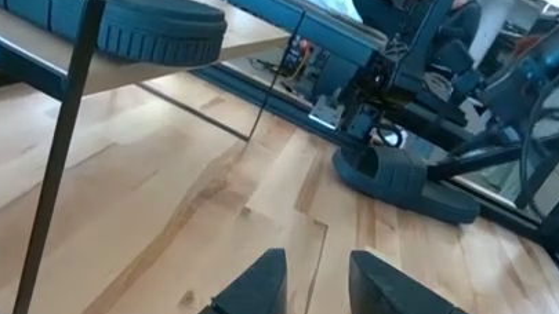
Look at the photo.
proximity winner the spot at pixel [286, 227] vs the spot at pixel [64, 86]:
spot at pixel [64, 86]
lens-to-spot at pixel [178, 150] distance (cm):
48.9
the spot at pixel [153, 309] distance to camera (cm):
28.4
